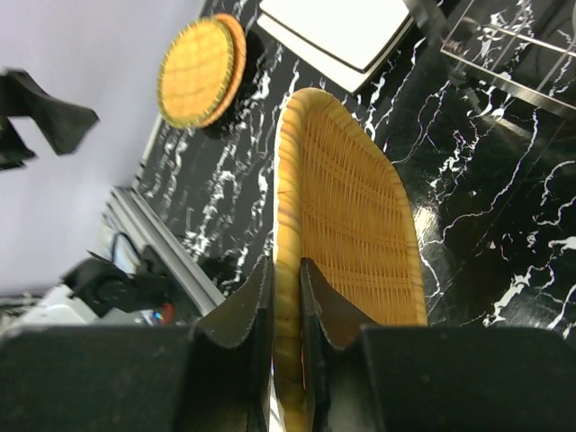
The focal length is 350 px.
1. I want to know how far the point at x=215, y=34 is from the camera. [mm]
548 mm
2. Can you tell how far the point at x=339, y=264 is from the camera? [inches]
7.9 in
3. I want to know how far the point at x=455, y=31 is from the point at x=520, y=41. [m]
0.081 m
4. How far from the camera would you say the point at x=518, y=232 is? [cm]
29.4 cm
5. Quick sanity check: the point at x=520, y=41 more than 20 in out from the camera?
nope
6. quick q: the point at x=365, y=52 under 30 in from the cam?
yep
